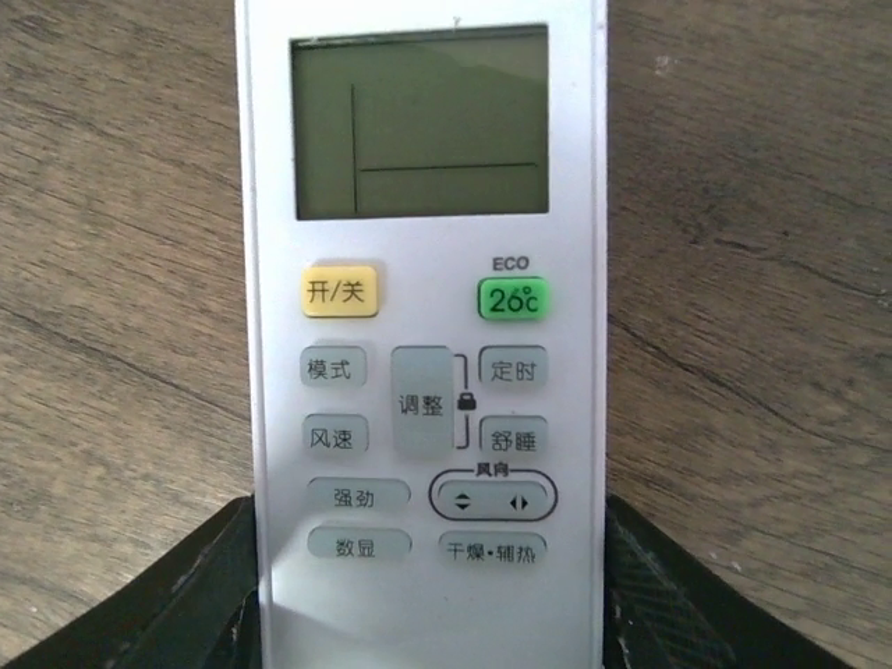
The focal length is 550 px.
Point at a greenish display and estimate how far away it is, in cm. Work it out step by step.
Pixel: (416, 124)
Endpoints: (295, 128), (547, 119)
Size in pixels = √((547 - 295)² + (128 - 119)²) = 252 px
Physical size ≈ 3.8 cm
Distance = focal length · physical size / size in pixels = 550 · 3.8 / 252 = 8.3 cm
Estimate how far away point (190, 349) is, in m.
0.102
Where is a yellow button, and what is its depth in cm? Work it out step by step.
Pixel: (336, 291)
Endpoints: (301, 291), (377, 291)
Size in pixels = 377 - 301 = 76 px
Physical size ≈ 1.2 cm
Distance = focal length · physical size / size in pixels = 550 · 1.2 / 76 = 8.7 cm
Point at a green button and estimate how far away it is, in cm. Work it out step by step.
Pixel: (519, 298)
Endpoints: (478, 298), (548, 298)
Size in pixels = 548 - 478 = 70 px
Physical size ≈ 1.0 cm
Distance = focal length · physical size / size in pixels = 550 · 1.0 / 70 = 7.9 cm
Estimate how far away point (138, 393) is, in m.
0.103
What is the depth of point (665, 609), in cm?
7.1
